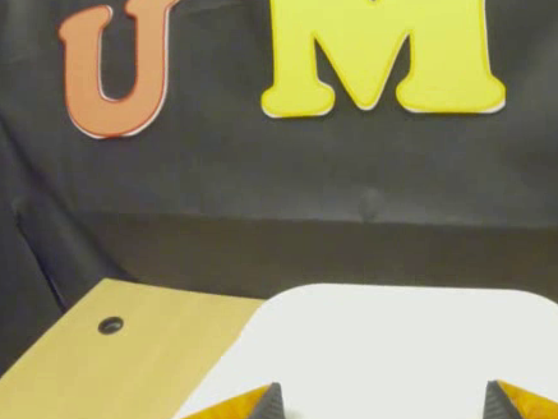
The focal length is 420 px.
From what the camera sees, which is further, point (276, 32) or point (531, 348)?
point (276, 32)

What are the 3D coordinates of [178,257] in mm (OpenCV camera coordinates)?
(-201, 103, 778)

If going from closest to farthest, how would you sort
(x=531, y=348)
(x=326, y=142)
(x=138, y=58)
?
(x=531, y=348)
(x=326, y=142)
(x=138, y=58)

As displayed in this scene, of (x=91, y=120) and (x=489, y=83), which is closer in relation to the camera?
(x=489, y=83)

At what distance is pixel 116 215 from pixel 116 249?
10.2 centimetres

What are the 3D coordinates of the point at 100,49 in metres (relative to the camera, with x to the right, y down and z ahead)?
(-0.365, -0.335, 0.671)

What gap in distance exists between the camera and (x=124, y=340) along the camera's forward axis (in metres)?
0.684

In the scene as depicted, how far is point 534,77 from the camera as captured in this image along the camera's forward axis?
16.85 inches

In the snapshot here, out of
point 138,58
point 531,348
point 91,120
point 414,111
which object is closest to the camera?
point 531,348

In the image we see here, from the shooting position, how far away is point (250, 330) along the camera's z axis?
0.806 ft

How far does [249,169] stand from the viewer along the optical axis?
0.651 metres

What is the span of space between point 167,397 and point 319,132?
50.7cm

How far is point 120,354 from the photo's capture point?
0.647 metres

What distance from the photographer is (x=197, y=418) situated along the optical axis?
125 millimetres

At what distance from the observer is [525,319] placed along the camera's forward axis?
0.204 meters

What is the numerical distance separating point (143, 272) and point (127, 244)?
0.257ft

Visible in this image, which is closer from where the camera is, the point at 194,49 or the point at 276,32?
the point at 276,32

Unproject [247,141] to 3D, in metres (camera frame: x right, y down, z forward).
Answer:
(-0.053, -0.120, 0.635)

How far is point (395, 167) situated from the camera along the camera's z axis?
1.846ft

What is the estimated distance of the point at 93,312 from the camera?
0.782 meters

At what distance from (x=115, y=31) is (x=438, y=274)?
0.754m

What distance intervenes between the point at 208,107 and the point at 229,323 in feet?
1.347

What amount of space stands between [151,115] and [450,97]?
0.489 meters
